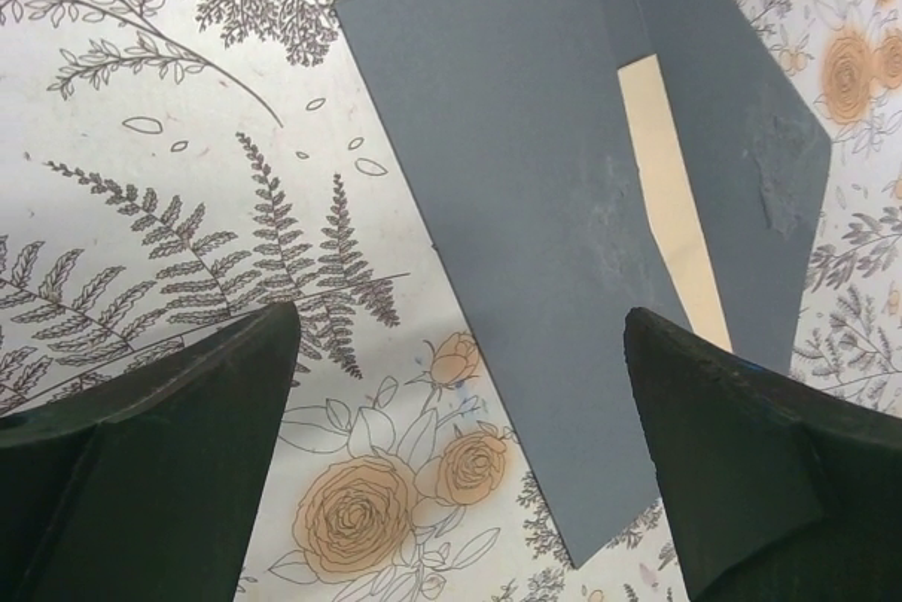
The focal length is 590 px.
Is the envelope at (497,57) inside 17 cm of the manipulator's finger tips? (yes/no)
Answer:
Yes
